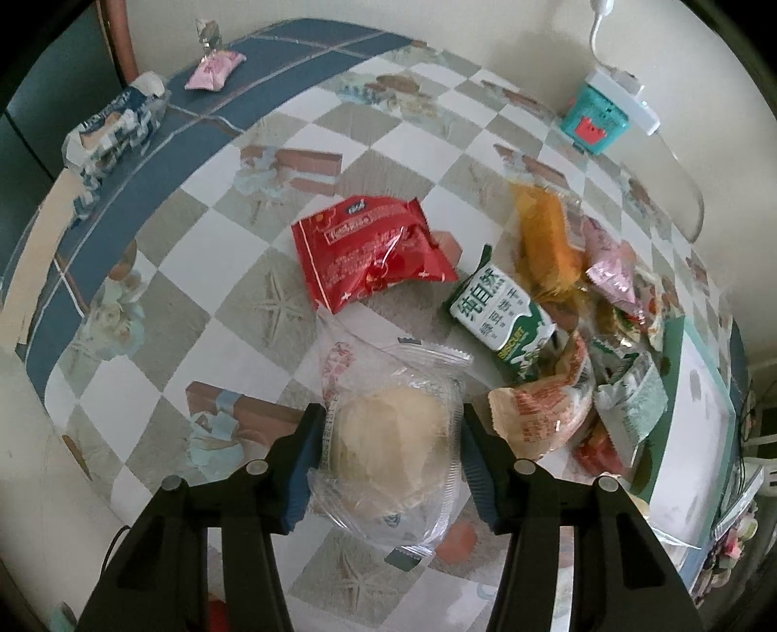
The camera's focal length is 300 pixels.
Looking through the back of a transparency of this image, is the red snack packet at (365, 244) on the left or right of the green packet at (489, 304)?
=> right
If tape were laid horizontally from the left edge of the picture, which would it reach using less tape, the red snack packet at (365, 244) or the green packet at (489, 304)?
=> the red snack packet
